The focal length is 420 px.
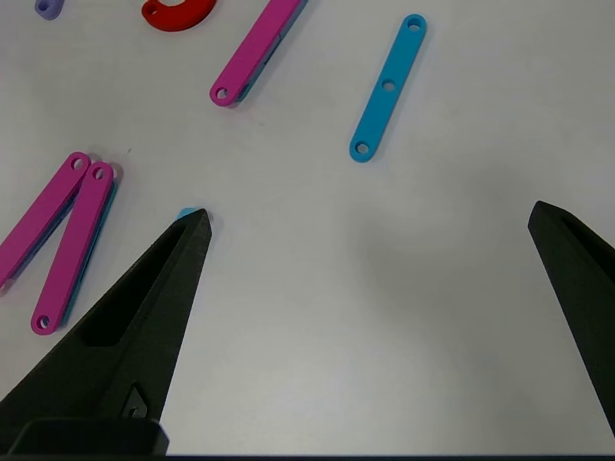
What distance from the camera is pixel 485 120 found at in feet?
0.933

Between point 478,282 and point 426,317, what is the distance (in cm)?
4.1

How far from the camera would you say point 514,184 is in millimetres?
272

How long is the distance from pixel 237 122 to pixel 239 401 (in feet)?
0.649

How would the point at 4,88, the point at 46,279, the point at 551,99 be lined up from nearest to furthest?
1. the point at 551,99
2. the point at 46,279
3. the point at 4,88

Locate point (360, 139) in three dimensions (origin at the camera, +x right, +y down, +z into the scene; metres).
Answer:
(0.037, -0.063, 0.289)

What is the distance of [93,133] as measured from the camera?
0.339m

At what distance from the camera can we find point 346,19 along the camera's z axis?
0.319 metres

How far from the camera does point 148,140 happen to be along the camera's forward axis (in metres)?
0.329

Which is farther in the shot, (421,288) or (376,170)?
(376,170)

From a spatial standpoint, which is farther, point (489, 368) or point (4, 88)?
point (4, 88)

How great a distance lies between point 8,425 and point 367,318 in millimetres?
224

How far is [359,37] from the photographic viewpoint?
0.314 meters

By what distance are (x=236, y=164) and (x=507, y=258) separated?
200 mm

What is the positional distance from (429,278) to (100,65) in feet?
1.011

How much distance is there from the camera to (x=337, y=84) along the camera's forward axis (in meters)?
0.310

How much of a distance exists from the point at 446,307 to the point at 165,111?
254mm

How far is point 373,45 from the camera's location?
31.0 cm

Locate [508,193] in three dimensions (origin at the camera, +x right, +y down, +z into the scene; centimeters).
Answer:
(13.6, -2.5, 27.2)

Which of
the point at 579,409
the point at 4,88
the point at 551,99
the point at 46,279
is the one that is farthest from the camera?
the point at 4,88

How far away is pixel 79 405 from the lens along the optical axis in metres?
0.069

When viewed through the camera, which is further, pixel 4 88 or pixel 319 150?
pixel 4 88

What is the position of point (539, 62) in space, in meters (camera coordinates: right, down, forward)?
(0.165, -0.120, 0.285)
